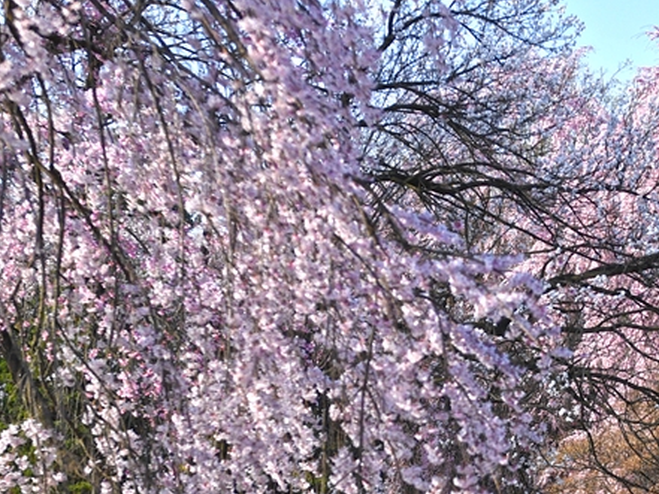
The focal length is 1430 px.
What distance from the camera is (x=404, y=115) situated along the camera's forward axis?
1663 centimetres

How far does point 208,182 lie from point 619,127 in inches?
792

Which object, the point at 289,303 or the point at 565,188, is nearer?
the point at 289,303

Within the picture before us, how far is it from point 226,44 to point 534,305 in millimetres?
1440

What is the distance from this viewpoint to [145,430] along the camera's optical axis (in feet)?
26.9

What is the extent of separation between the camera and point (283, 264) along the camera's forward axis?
216 inches

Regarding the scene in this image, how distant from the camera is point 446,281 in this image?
4977 mm

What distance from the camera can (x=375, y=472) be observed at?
5.40 metres

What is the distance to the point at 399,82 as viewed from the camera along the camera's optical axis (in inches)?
517

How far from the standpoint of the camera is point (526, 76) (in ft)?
57.9

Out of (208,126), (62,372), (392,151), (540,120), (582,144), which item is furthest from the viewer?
(582,144)

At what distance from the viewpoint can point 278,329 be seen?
5.57 m

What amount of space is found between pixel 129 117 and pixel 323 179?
150 cm

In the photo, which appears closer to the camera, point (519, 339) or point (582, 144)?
point (519, 339)

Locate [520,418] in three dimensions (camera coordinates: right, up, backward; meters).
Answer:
(0.77, -0.69, -5.66)

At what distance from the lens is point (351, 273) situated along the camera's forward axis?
5239mm

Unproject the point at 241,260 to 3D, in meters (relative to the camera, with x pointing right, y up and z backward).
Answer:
(-0.35, -0.06, -5.77)

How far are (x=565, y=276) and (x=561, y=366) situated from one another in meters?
0.81

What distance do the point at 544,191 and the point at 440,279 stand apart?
30.0ft

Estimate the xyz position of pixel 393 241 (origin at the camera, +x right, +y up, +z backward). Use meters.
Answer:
(0.24, 0.02, -5.24)

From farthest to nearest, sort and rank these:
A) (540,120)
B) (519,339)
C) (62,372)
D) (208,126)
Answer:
1. (540,120)
2. (519,339)
3. (62,372)
4. (208,126)

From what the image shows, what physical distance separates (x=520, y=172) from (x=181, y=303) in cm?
575

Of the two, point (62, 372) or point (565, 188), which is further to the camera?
point (565, 188)
